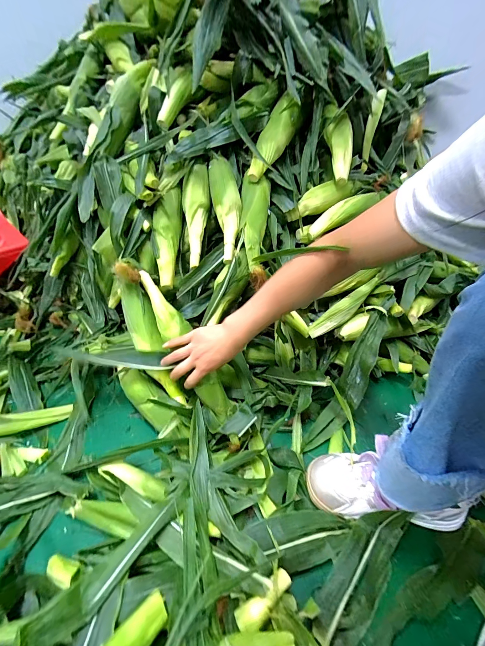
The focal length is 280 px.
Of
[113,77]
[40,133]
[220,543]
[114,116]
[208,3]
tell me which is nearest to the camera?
[220,543]

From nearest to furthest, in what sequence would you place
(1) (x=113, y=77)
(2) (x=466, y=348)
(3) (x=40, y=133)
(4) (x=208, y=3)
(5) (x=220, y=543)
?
(2) (x=466, y=348) → (5) (x=220, y=543) → (4) (x=208, y=3) → (1) (x=113, y=77) → (3) (x=40, y=133)

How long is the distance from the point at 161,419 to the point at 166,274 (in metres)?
0.28

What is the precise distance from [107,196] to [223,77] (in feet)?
1.23

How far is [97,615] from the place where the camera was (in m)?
0.30

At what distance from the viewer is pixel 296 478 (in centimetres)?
44.0

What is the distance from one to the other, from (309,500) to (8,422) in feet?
1.89

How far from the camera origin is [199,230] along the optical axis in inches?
21.46

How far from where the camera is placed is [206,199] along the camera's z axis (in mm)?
578

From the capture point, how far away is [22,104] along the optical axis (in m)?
1.00

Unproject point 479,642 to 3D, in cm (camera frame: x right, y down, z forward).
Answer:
(29.1, 39.3, 34.1)

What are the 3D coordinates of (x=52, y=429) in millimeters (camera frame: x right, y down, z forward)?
(-385, 217, 564)

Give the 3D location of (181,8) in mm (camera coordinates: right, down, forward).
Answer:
(-124, -635, 559)

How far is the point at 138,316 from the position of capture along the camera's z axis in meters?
0.54

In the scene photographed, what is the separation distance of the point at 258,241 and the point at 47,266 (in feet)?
1.85

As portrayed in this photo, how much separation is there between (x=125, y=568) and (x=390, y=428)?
1.689 ft

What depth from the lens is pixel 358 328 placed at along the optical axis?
58.6 centimetres

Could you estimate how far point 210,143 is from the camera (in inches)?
23.14

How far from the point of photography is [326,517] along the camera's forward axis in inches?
16.66

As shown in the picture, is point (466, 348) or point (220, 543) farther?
point (220, 543)

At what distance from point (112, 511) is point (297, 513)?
27.5cm
